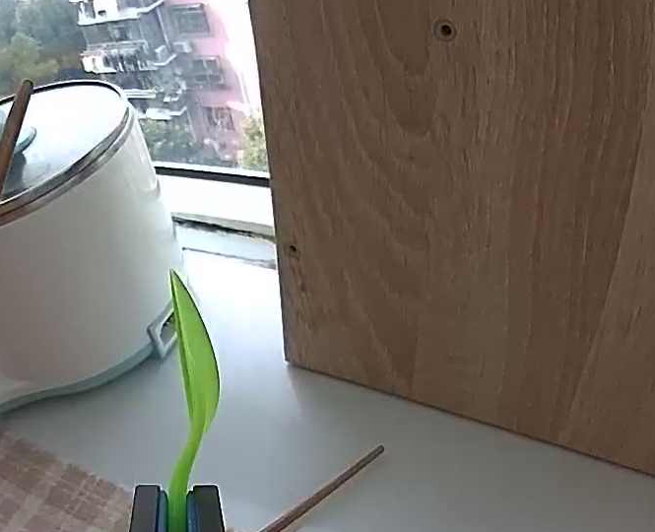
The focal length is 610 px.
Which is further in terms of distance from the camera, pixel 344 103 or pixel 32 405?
pixel 32 405

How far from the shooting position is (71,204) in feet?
0.961

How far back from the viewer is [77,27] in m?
0.447

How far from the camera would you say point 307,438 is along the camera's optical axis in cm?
33.1

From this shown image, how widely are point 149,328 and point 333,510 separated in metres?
0.162

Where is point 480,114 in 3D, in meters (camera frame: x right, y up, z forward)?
(0.066, 0.064, 0.245)

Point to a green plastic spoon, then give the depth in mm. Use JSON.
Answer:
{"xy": [195, 372], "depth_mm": 125}

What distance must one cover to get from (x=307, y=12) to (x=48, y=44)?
0.328 m

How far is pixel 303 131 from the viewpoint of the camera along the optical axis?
28.4 cm

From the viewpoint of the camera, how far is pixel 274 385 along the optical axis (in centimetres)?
36.1

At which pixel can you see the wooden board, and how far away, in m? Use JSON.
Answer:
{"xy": [582, 87], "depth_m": 0.220}

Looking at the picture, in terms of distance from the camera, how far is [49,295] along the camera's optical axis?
0.308m

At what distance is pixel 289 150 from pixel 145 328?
151mm

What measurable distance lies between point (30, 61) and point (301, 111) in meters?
0.348

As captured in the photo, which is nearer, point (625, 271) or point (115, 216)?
point (625, 271)

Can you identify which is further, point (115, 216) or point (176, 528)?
point (115, 216)

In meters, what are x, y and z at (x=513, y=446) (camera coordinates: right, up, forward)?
(0.108, -0.096, 0.319)

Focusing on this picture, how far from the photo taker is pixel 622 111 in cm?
21.8

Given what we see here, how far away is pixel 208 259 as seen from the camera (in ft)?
1.507
